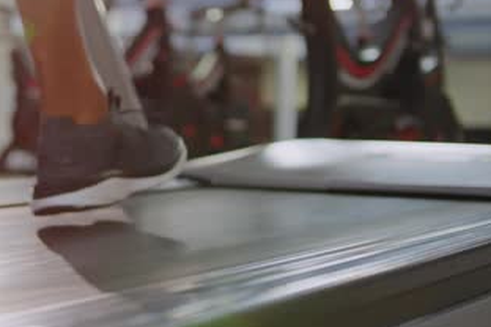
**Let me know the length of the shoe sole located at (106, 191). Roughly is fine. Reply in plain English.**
It comes to about 0.3 metres.

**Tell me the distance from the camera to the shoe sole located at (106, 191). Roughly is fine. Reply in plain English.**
2.4 metres.

